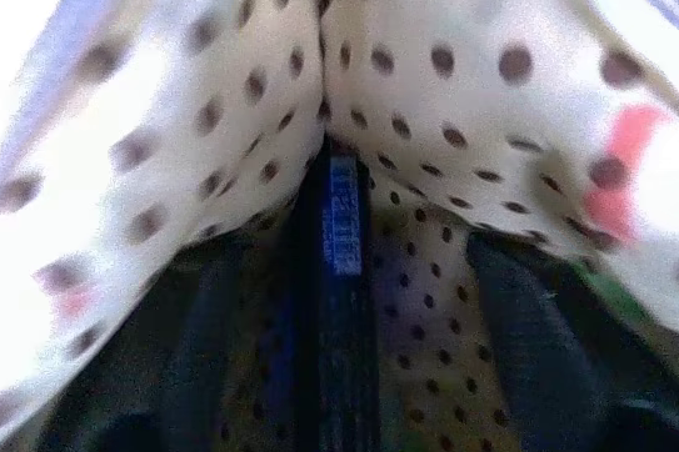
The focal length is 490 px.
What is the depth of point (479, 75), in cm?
6.1
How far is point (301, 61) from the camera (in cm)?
7.3
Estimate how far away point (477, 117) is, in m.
0.065
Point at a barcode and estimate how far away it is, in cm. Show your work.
Position in the image: (345, 225)
Edges: (342, 156), (347, 273)
Apparent size = √((347 - 342)² + (273 - 156)²) = 117 px
True size ≈ 2.3 cm
Depth = focal length · true size / apparent size = 490 · 2.3 / 117 = 9.6 cm
